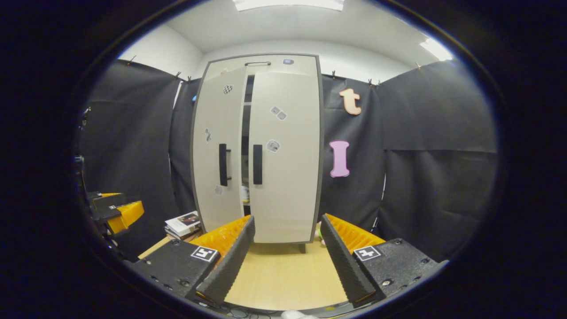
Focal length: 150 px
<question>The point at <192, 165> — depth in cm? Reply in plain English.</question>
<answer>The point at <192, 165> sits about 49.0 cm away.</answer>
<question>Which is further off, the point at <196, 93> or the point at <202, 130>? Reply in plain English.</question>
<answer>The point at <196, 93> sits farther back.</answer>
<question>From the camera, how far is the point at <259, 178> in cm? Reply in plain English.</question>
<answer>I'd estimate 44.9 cm.</answer>
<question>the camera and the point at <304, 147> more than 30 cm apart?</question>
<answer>yes</answer>
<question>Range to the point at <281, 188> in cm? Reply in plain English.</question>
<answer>It's about 48.7 cm away.</answer>
